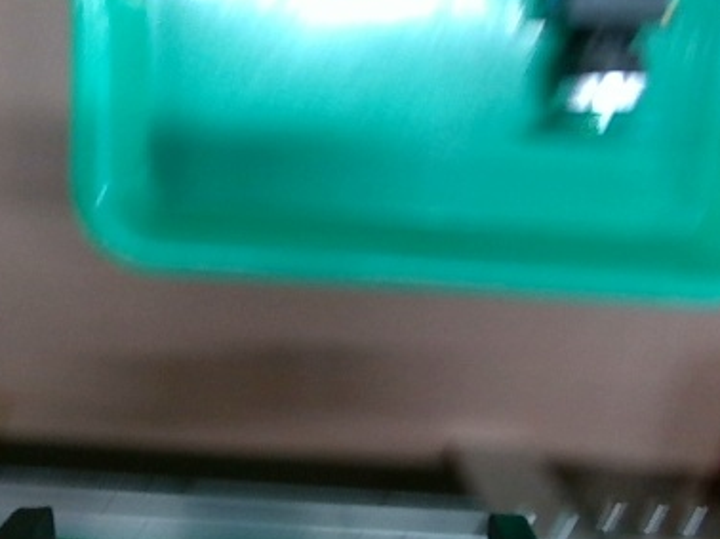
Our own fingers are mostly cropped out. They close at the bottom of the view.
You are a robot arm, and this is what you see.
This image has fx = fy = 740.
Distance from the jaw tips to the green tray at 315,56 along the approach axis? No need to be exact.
Something like 4 in.

